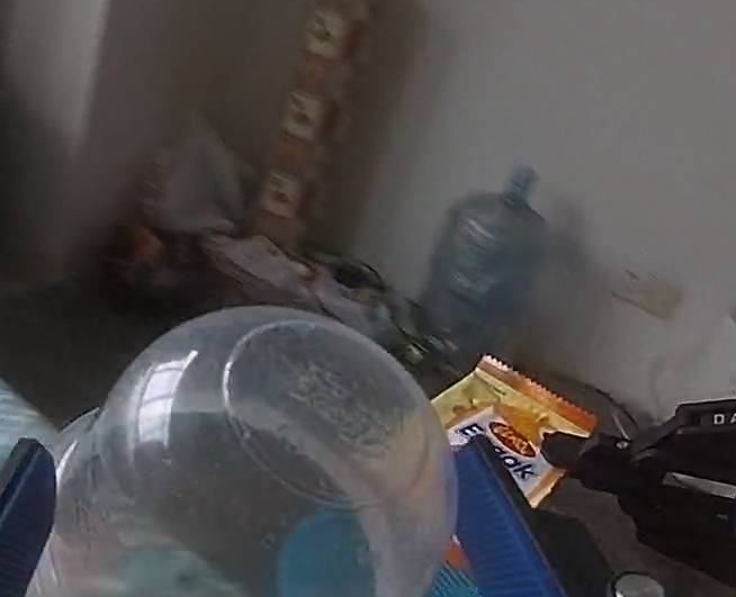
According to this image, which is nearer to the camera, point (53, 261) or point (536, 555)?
point (536, 555)

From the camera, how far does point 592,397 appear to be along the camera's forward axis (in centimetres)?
171.1

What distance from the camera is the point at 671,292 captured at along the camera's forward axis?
162.9 centimetres

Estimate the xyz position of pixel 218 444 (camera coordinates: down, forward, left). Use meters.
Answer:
(0.025, 0.113, 0.025)

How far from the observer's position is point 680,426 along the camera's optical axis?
0.913 ft

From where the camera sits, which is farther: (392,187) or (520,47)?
(392,187)

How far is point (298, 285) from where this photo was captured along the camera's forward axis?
1497 mm

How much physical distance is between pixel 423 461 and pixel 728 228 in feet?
5.52

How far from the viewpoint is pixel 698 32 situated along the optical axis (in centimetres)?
141.3

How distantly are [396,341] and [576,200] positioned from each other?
1.835 feet

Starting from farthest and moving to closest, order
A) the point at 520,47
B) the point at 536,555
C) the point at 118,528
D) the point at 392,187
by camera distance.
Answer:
the point at 392,187 → the point at 520,47 → the point at 118,528 → the point at 536,555

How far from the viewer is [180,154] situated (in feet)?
5.00

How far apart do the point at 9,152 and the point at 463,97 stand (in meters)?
1.04

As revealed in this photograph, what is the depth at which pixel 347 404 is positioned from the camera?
121 mm

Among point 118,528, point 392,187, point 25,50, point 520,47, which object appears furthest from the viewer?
point 392,187

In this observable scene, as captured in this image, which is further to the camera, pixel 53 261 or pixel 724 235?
pixel 724 235

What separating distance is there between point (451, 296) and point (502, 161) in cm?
36.4

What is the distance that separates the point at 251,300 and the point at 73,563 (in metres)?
1.37

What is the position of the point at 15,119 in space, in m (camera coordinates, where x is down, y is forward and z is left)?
(-0.386, 1.304, 0.741)

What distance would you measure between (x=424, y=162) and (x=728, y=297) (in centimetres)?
84.9

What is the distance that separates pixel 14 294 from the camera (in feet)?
4.19

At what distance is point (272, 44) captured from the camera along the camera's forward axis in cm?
168.9

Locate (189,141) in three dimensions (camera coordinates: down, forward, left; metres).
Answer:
(-0.368, 1.546, 0.409)
